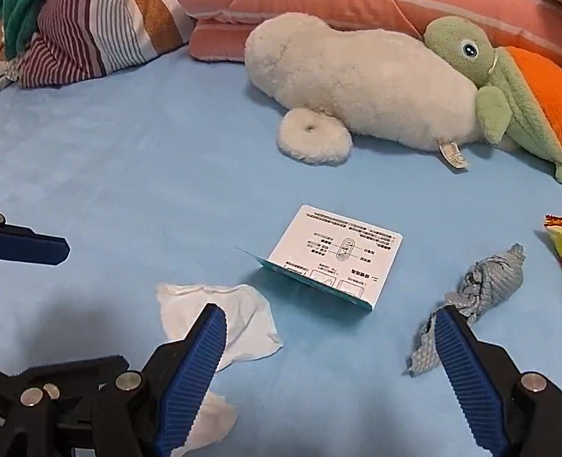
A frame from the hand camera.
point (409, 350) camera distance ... 22 centimetres
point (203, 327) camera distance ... 11 centimetres
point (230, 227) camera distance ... 31 centimetres
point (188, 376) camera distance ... 9 centimetres
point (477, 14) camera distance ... 33 centimetres
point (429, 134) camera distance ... 33 centimetres
